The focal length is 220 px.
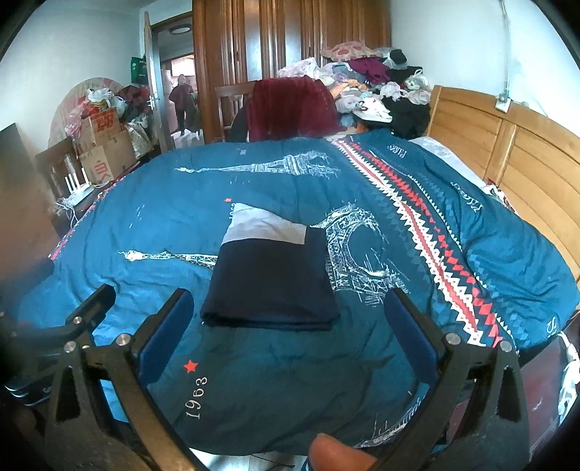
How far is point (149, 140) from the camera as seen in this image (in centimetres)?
191.2

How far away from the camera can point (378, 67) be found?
1.226 metres

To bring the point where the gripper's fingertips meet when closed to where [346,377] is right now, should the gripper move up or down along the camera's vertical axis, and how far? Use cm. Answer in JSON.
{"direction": "down", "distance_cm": 18.6}

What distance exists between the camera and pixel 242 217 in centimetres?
58.5

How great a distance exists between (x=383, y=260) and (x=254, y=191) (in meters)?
0.474

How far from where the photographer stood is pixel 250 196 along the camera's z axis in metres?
0.714

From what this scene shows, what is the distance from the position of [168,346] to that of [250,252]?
396 millimetres

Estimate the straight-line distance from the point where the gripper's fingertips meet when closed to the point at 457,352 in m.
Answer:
0.096

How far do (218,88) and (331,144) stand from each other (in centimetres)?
136.7

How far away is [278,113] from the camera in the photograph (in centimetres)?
144.1

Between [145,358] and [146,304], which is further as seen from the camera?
[146,304]

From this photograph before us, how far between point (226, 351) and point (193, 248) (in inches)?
11.09

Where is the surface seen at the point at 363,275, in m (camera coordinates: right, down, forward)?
(0.161, 0.094, 0.450)

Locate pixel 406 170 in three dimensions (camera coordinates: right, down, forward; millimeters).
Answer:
(468, -241, 772)

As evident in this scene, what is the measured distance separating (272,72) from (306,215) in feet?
6.208

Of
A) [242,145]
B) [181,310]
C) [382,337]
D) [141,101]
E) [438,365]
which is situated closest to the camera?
[438,365]

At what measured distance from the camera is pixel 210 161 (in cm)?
100.3

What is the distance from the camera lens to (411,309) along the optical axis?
0.288 ft

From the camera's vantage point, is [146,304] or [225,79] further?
[225,79]

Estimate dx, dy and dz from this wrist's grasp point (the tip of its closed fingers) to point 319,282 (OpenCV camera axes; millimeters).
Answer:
(59, 63, 297)

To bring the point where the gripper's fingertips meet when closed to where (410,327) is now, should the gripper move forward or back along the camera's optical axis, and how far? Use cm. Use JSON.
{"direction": "back", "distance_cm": 4.7}

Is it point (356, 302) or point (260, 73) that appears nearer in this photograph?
point (356, 302)

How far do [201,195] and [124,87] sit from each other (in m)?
2.039

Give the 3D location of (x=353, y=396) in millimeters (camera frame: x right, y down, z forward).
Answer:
(95, 241, 251)

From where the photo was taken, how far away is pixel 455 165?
78.9 cm

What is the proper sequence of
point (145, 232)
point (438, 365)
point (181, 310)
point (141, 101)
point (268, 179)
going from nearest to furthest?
point (438, 365), point (181, 310), point (145, 232), point (268, 179), point (141, 101)

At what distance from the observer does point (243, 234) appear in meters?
0.523
